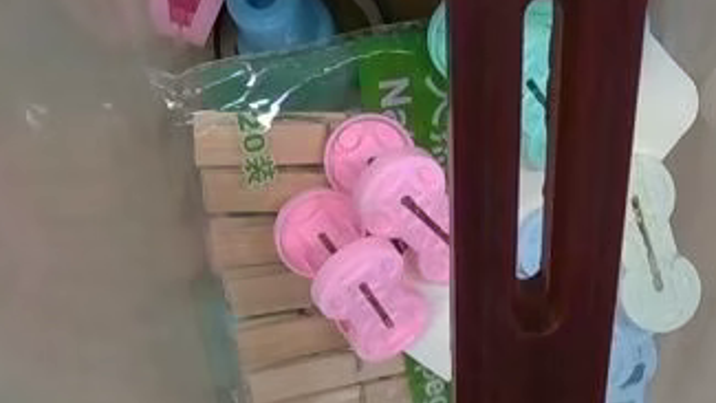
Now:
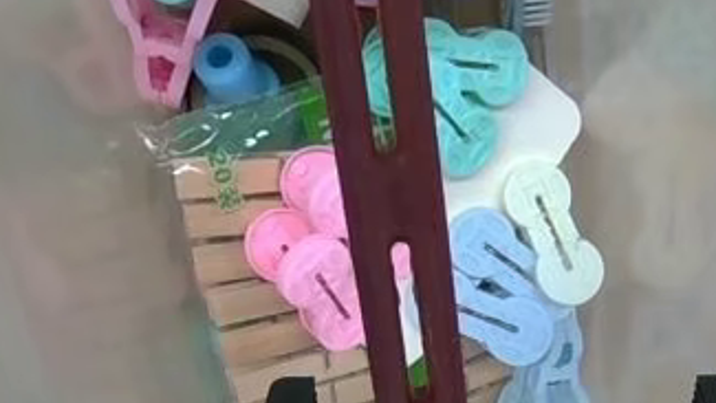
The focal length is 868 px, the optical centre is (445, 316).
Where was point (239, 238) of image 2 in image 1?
[268, 217]
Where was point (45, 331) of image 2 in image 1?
[18, 297]
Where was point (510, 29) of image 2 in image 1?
out of view
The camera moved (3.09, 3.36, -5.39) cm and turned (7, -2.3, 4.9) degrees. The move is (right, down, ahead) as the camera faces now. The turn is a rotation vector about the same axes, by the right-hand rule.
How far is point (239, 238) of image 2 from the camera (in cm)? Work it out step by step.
Match in image 1: (268, 217)
Lens distortion: small
Corrected for the turn = (268, 217) rotated by (-7, 2.3, -4.9) degrees = (302, 337)
Parallax in y = 337 − 238 = 99 px
Pixels from centre = 337 − 316 = 21 px
Depth = (focal length × move down − pixels from centre × move ahead) ÷ parallax = (868 × 3.36 − 21 × (-5.39)) ÷ 99 = (2916.48 − (-113.19)) ÷ 99 = 3029.67 ÷ 99 = 30.6 cm
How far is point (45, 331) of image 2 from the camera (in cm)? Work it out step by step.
Match in image 1: (18, 297)
Lens distortion: small
Corrected for the turn = (18, 297) rotated by (-7, 2.3, -4.9) degrees = (62, 437)
Parallax in y = 437 − 331 = 106 px
Pixels from centre = 437 − 316 = 121 px
Depth = (focal length × move down − pixels from centre × move ahead) ÷ parallax = (868 × 3.36 − 121 × (-5.39)) ÷ 106 = (2916.48 − (-652.19)) ÷ 106 = 3568.67 ÷ 106 = 33.7 cm
